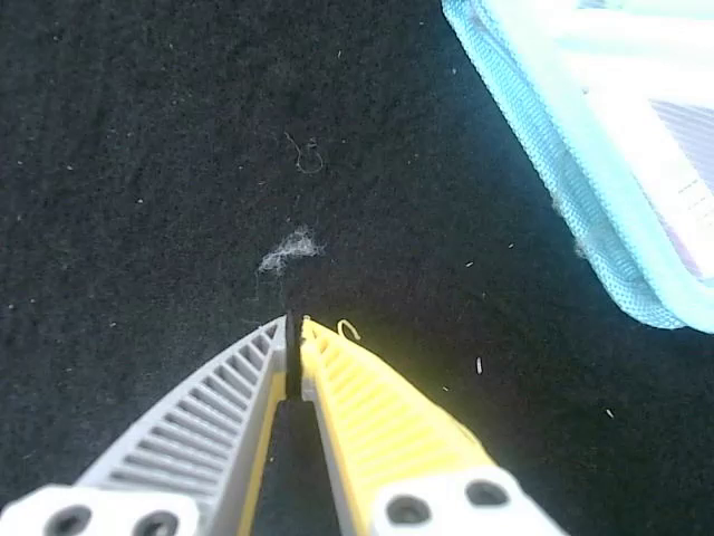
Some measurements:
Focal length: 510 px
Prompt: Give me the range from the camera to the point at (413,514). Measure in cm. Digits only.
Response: 7.8

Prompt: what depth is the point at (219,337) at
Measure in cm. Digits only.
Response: 17.6

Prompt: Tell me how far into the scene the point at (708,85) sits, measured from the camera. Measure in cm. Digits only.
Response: 17.6

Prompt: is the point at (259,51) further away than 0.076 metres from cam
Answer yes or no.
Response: yes

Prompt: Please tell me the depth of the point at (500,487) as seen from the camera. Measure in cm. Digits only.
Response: 7.8

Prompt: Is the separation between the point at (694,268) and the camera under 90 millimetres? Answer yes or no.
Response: no

